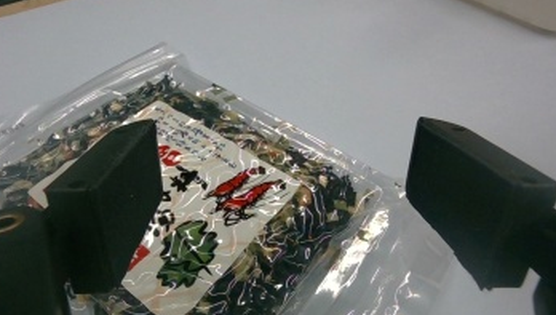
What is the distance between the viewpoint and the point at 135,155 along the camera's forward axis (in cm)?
8.8

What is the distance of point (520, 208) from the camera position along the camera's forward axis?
0.075 metres

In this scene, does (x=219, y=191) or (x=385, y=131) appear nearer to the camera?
(x=219, y=191)

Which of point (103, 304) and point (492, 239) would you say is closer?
point (492, 239)

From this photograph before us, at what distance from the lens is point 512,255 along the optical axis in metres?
0.079

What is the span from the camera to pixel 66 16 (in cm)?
33.7

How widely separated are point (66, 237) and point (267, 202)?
0.405 feet

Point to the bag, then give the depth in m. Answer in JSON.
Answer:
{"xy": [245, 203], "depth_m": 0.186}

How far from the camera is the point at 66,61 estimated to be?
0.286 meters

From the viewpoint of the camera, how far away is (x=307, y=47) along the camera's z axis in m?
0.314

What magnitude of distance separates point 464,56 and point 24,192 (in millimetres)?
350

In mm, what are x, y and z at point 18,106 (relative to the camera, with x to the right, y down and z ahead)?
(-193, -38, 246)

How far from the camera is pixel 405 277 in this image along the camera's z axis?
17.5 cm

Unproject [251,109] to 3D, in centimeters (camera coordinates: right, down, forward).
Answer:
(-1.9, -3.4, 24.5)

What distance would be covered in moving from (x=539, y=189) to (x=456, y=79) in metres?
0.247

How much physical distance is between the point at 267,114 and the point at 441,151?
16.1 centimetres

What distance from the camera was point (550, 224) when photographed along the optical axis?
7.5 cm

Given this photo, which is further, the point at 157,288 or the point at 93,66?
the point at 93,66
